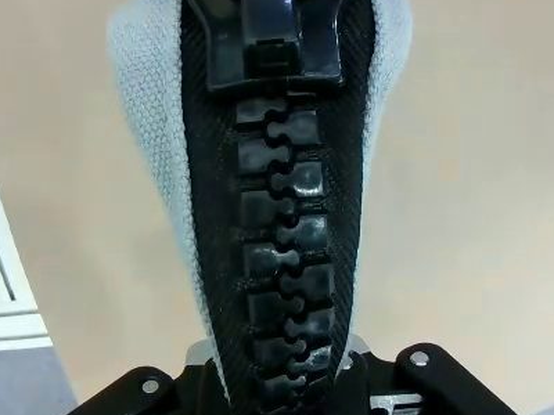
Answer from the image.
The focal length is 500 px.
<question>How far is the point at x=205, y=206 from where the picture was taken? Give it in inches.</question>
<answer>3.1</answer>
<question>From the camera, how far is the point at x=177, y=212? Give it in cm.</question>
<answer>8.3</answer>
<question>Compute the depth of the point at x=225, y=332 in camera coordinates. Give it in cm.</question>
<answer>8.1</answer>
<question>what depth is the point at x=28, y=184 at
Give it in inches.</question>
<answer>11.1</answer>
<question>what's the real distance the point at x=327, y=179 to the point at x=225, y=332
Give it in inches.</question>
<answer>1.2</answer>
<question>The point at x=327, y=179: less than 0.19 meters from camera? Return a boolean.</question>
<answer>True</answer>
